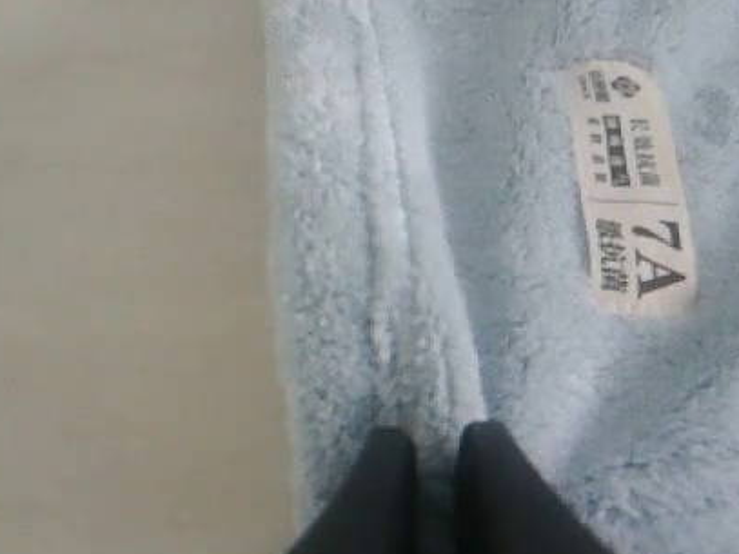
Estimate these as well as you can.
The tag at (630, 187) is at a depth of 18 cm.
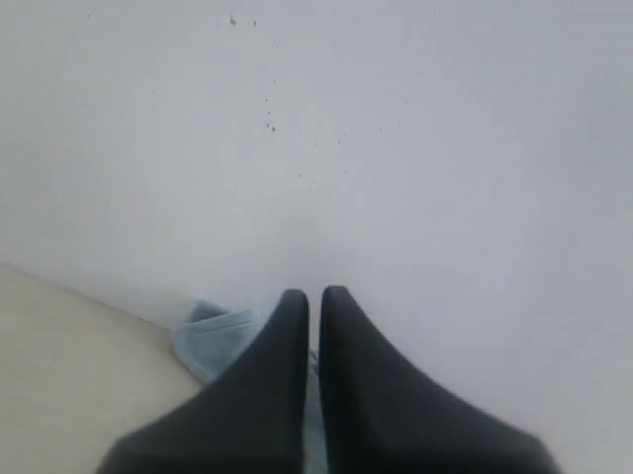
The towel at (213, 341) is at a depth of 64 cm.
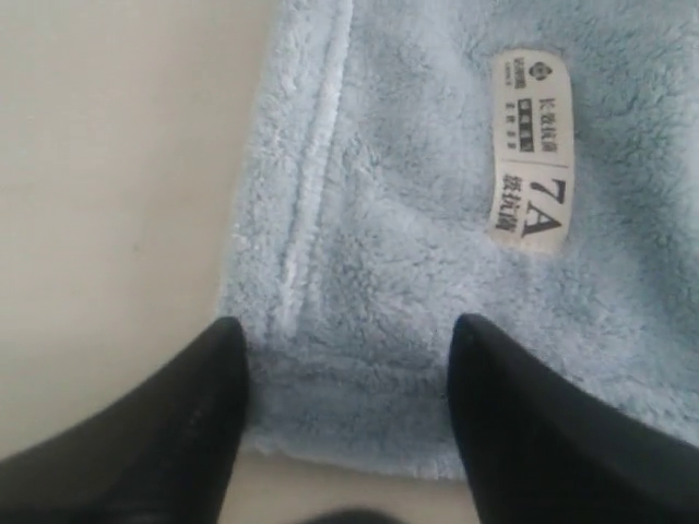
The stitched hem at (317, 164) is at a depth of 14 cm.
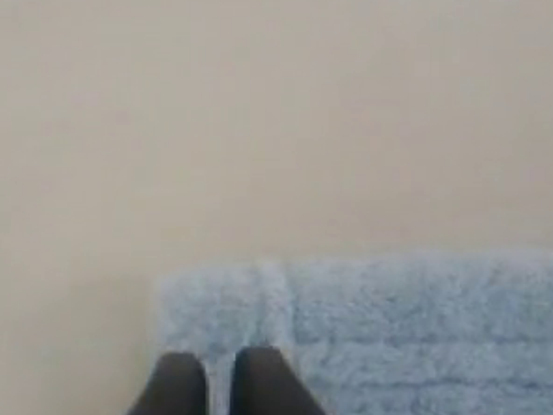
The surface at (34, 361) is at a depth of 17 cm.
